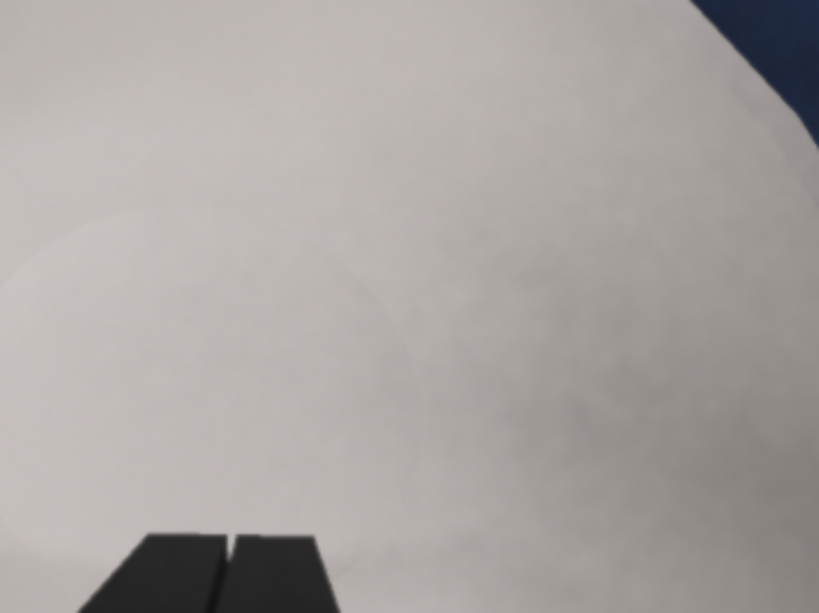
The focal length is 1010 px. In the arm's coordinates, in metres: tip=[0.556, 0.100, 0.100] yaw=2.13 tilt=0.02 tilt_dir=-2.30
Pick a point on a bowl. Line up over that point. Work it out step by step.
Bowl: pixel (186, 278)
Spot straight below the gripper: (285, 288)
Error right in the picture ≈ -0.017 m
Error up in the picture ≈ 0.001 m
Picture right, in the arm's axes = (cos(yaw), sin(yaw)) = (cos(2.13), sin(2.13)) = (-0.531, 0.848)
Picture up, in the arm's axes = (-sin(yaw), cos(yaw)) = (-0.848, -0.531)
Move = error right × picture right + error up × picture up = -0.017 × (-0.531, 0.848) + 0.001 × (-0.848, -0.531) = (0.008, -0.015) m
Goal = tip + move = (0.556, 0.100) + (0.008, -0.015) = (0.564, 0.085) m
Distance to move = √(0.008² + (-0.015)²) = 0.017 m
Lined up already (within 0.02 m)? 0.017 < 0.02, so yes
